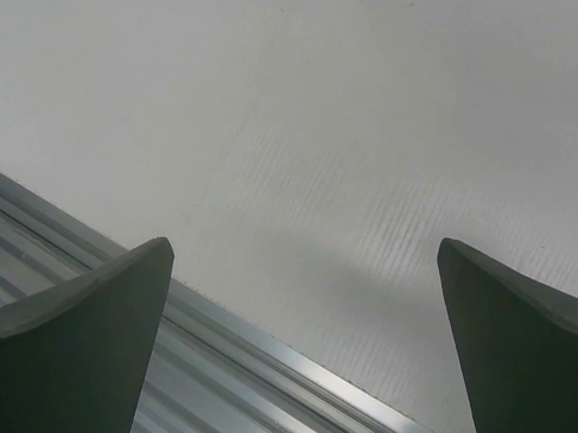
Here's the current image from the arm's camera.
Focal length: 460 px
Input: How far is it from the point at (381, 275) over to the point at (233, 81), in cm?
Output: Somewhere around 18.8 cm.
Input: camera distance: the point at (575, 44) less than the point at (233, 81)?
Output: yes
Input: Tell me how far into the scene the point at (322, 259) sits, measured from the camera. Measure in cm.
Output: The point at (322, 259) sits about 32.8 cm away.
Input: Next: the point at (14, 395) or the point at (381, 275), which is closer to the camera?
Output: Looks like the point at (14, 395).
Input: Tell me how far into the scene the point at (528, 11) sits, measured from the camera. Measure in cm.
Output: Looks like 29.7 cm.
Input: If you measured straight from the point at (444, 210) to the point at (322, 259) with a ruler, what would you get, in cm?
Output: It's about 9.0 cm.
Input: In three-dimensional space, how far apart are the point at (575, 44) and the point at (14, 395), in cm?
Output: Roughly 34.1 cm.
